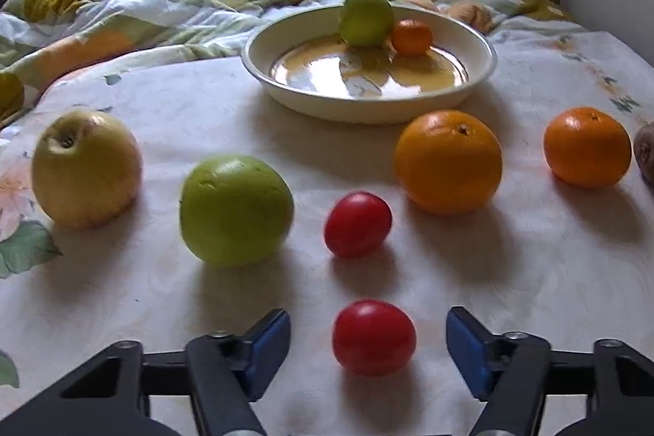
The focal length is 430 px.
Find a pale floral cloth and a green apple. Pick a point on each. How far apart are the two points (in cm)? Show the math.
Pale floral cloth: pixel (138, 308), depth ~ 18.1 cm
Green apple: pixel (236, 211), depth ~ 17.3 cm
Offset across the image ~ 7.1 cm
Depth offset = 18.1 - 17.3 = 0.8 cm
Total distance = sqrt(offset across the image**2 + depth offset**2) = sqrt(7.1**2 + 0.8**2) = 7.1 cm
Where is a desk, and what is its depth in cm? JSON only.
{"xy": [541, 279], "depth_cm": 19.9}
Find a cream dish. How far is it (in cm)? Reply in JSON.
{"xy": [369, 106], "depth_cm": 24.8}
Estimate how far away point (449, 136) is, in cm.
20.2
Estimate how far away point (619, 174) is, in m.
0.226
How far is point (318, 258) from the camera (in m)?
0.206
